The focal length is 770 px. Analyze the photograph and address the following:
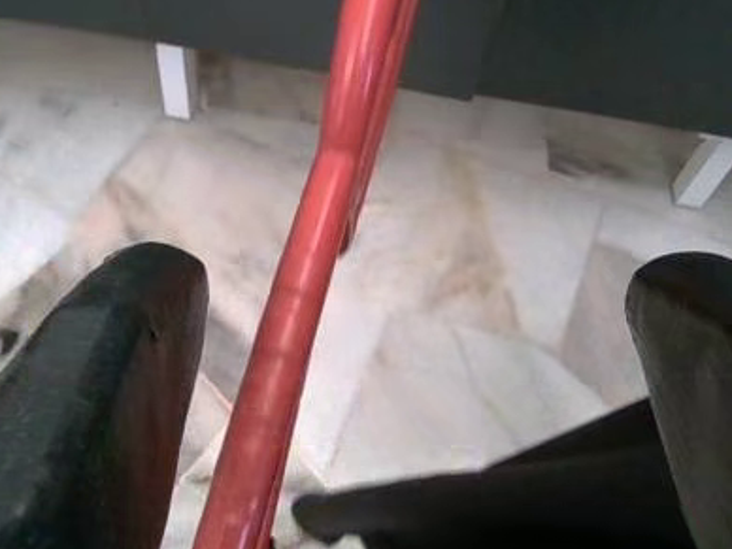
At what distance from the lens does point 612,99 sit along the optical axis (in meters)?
0.814

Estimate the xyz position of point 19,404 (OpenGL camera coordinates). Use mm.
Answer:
(-29, -11, -63)

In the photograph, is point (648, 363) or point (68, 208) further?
point (68, 208)

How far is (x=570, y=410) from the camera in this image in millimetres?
879

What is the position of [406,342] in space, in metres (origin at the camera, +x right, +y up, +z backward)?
(0.047, -0.078, -0.903)

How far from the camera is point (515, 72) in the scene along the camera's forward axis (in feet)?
2.629

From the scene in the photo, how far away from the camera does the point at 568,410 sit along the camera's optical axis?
87.9 centimetres

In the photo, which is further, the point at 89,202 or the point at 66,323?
the point at 89,202

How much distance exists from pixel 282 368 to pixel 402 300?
83.4cm

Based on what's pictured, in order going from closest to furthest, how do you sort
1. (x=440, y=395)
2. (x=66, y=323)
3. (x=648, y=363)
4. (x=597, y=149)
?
(x=66, y=323), (x=648, y=363), (x=440, y=395), (x=597, y=149)

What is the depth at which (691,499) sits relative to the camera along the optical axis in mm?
85

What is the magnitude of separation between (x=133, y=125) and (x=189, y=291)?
99.1 cm

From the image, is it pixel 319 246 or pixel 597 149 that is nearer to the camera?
pixel 319 246

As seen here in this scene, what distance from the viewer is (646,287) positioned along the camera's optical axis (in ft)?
0.316

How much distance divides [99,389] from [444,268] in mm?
900

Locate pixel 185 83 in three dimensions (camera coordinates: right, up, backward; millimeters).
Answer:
(-231, 245, -961)

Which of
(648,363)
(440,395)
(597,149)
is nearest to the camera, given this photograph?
(648,363)

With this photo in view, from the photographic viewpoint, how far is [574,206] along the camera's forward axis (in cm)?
102.2

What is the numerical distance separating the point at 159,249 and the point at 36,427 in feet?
0.127

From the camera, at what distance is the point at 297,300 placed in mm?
98

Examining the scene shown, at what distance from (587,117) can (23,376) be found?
1.127 meters

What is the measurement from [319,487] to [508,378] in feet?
0.823

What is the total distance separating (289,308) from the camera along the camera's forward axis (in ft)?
0.320
